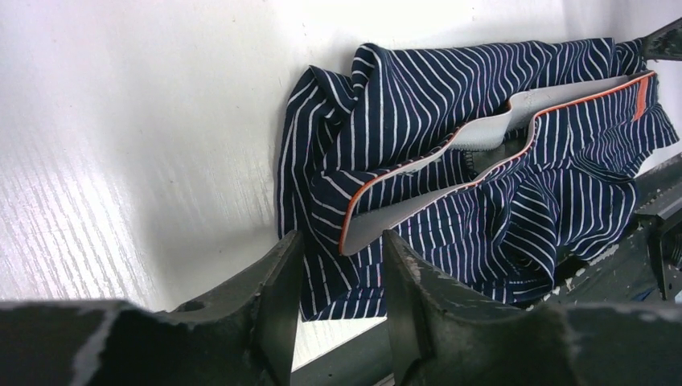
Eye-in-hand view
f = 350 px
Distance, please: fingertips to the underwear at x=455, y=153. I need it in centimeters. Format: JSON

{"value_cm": 8}

